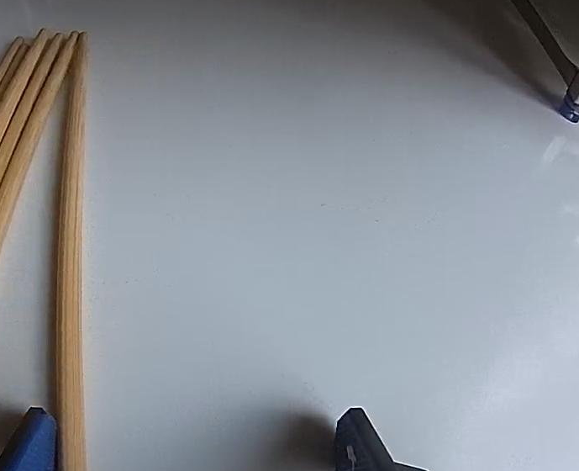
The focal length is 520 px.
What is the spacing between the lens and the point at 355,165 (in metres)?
0.175

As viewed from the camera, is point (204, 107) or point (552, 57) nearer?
point (204, 107)

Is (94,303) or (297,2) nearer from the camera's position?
(94,303)

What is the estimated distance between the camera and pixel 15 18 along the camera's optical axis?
0.204 meters

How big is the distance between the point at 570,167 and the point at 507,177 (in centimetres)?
4.1

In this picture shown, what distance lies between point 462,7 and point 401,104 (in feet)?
0.379

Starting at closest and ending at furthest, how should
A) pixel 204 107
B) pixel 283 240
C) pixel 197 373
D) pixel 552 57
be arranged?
pixel 197 373
pixel 283 240
pixel 204 107
pixel 552 57

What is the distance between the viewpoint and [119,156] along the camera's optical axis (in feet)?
0.531

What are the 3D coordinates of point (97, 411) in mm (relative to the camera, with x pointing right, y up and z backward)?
(-47, -43, -116)

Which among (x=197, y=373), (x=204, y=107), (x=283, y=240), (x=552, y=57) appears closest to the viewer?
(x=197, y=373)

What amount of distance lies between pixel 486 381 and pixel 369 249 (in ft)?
0.173

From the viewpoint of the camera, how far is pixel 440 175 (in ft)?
0.591

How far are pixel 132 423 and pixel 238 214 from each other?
6.9 cm

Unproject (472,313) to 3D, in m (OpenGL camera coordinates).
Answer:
(0.057, -0.022, -0.150)

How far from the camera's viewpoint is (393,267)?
0.507ft

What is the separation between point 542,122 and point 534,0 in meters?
0.084

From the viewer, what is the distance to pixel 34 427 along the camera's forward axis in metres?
0.096

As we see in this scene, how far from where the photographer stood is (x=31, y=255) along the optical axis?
0.448 ft

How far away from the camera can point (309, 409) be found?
12.6 centimetres

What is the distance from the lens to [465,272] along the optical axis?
0.158 metres

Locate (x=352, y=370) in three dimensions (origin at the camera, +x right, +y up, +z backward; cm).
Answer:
(1.7, -3.5, -13.4)

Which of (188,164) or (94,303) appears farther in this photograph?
(188,164)

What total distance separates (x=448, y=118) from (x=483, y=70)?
0.051m
